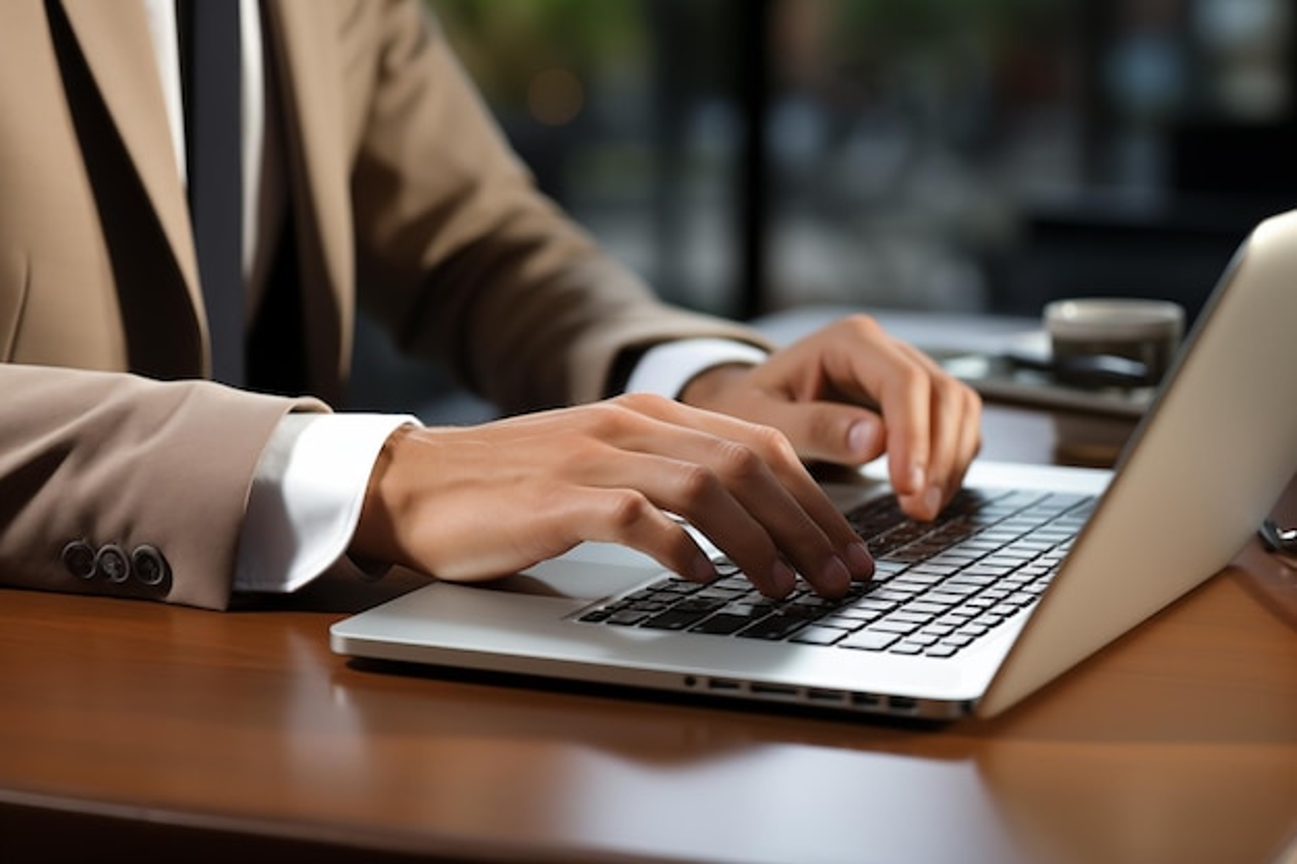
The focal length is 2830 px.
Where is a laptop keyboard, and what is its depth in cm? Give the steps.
Position in the image: (906, 585)
Opposite edges: (579, 618), (1072, 539)
Apparent size = √((1072 - 579)² + (618 - 539)²) = 499 px
Real size ≈ 17.3 cm
Distance = focal length · real size / apparent size = 2830 · 17.3 / 499 = 98.1 cm
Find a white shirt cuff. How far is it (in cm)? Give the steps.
Position in the image: (307, 498)
Opposite edges: (253, 589), (357, 415)
Apparent size = √((357 - 253)² + (589 - 415)²) = 203 px
Real size ≈ 7.3 cm
Distance = focal length · real size / apparent size = 2830 · 7.3 / 203 = 101.8 cm
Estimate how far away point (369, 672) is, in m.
0.917
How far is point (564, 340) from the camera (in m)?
1.492
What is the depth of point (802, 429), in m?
1.204
